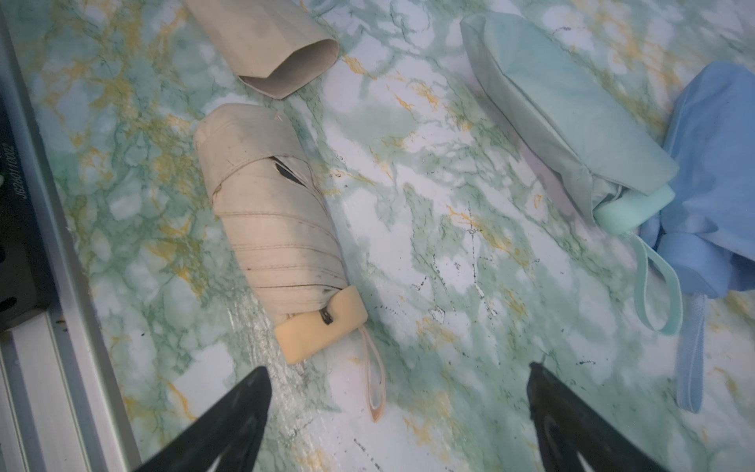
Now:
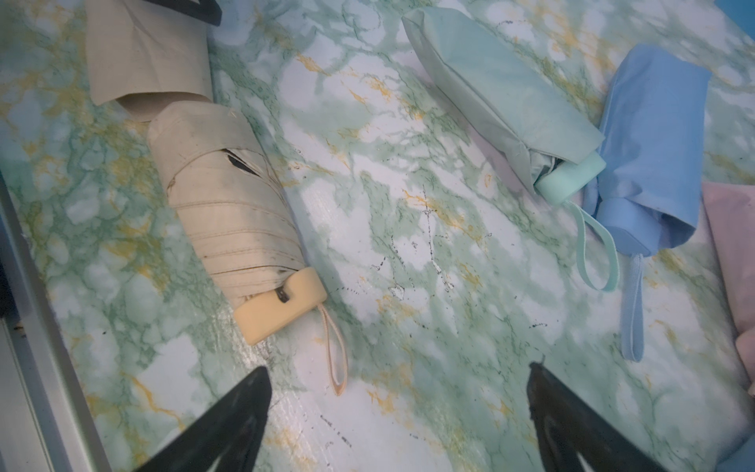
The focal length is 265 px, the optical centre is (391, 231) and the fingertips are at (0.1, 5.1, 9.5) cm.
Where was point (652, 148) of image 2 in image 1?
[732, 181]
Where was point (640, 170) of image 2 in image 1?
[716, 205]
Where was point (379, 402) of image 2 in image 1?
[415, 431]
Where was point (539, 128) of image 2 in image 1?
[606, 153]
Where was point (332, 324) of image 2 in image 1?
[372, 347]
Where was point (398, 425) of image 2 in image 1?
[433, 457]
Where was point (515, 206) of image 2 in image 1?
[566, 230]
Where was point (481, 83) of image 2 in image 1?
[543, 98]
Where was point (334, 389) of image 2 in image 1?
[370, 413]
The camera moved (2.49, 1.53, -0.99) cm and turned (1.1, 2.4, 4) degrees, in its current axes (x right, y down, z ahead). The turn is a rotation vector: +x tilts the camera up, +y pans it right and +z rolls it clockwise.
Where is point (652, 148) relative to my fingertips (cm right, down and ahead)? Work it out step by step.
Match in image 1: (732, 181)
Lens distortion: small
With the camera's turn undone = (732, 181) rotated by (-1.1, -2.4, -4) degrees = (699, 167)
Parallax in x = 699 − 652 = 47 px
Pixels from centre = 699 − 391 = 308 px
Depth = (focal length × move right − pixels from centre × move ahead) ÷ parallax = (265 × 2.49 − 308 × (-0.99)) ÷ 47 = (659.85 − (-304.92)) ÷ 47 = 964.77 ÷ 47 = 20.5 cm
Right of the camera ≈ 20.3 cm
Down from the camera ≈ -6.0 cm
Offset = (right, down, depth) − fingertips = (20.3, -6.0, 20.5) − (0.1, 5.1, 9.5) = (20.2, -11.1, 11.0) cm
Would the fingertips close on that exact spot? no
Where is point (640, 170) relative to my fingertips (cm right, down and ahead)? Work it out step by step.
Match in image 1: (716, 205)
Lens distortion: small
With the camera's turn undone = (716, 205) rotated by (-1.1, -2.4, -4) degrees = (687, 190)
Parallax in x = 687 − 640 = 47 px
Pixels from centre = 687 − 391 = 296 px
Depth = (focal length × move right − pixels from centre × move ahead) ÷ parallax = (265 × 2.49 − 296 × (-0.99)) ÷ 47 = (659.85 − (-293.04)) ÷ 47 = 952.89 ÷ 47 = 20.3 cm
Right of the camera ≈ 19.1 cm
Down from the camera ≈ -4.4 cm
Offset = (right, down, depth) − fingertips = (19.1, -4.4, 20.3) − (0.1, 5.1, 9.5) = (19.0, -9.5, 10.8) cm
Would the fingertips close on that exact spot? no
